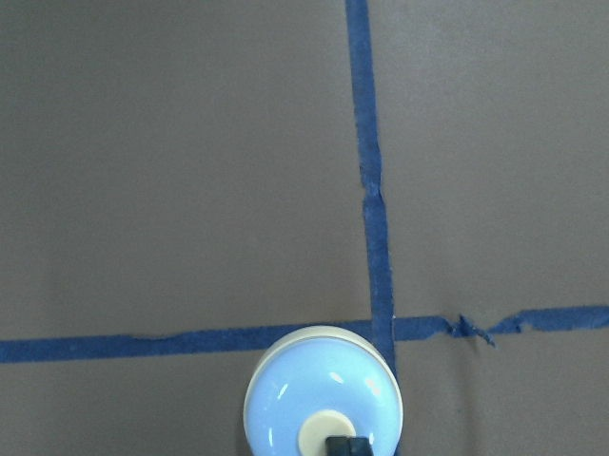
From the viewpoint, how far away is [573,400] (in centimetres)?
18.9

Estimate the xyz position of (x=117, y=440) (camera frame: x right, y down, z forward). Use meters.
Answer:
(-0.081, 0.092, 0.188)

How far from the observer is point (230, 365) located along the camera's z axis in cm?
19.0

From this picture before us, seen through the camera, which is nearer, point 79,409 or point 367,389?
point 367,389

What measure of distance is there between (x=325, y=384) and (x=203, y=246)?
79 mm

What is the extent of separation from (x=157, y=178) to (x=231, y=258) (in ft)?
0.159

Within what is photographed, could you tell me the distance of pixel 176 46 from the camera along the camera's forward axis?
0.197 m

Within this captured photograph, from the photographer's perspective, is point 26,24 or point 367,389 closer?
point 367,389

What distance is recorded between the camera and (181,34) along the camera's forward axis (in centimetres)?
19.7

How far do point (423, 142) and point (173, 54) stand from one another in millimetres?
118

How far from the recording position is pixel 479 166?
0.194m

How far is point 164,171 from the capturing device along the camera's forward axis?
19.4 centimetres

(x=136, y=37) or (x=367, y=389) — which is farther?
(x=136, y=37)

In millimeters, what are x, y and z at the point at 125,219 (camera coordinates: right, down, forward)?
(-79, -3, 193)

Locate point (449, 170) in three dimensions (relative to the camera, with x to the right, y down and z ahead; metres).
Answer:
(0.063, -0.025, 0.194)

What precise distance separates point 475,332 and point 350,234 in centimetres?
6.8

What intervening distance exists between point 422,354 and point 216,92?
146mm

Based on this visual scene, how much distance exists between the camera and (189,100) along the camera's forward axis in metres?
0.195

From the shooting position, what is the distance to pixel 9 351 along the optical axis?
0.623ft

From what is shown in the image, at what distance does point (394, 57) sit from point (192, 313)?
0.473 feet

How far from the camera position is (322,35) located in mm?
197
